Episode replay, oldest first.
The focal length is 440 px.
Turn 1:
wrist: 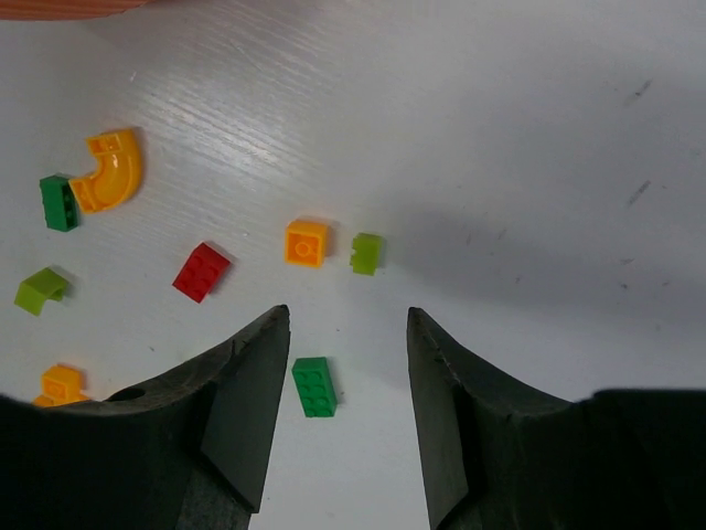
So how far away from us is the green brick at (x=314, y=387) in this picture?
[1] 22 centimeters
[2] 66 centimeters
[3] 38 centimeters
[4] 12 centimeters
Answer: [1]
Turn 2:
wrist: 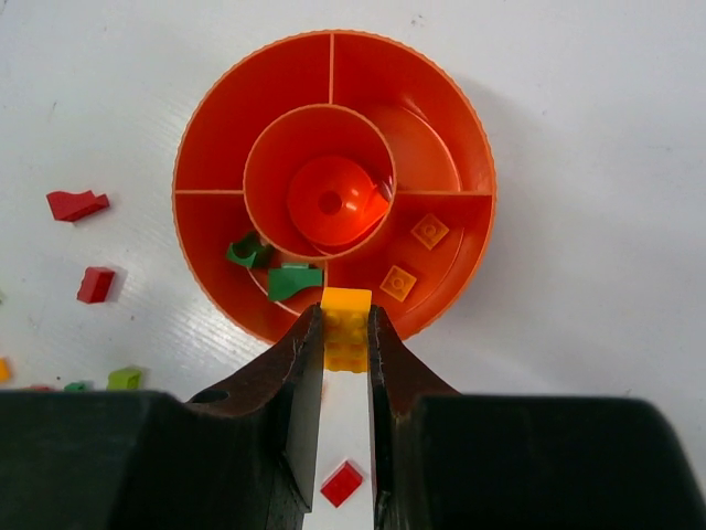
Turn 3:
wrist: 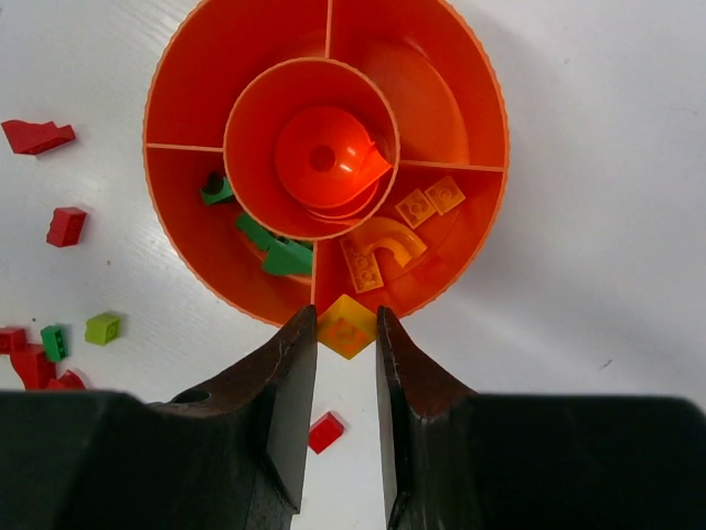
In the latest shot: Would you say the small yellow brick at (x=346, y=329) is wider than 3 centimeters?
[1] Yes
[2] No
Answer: [2]
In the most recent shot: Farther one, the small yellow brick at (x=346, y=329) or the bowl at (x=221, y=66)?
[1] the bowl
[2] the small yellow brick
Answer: [1]
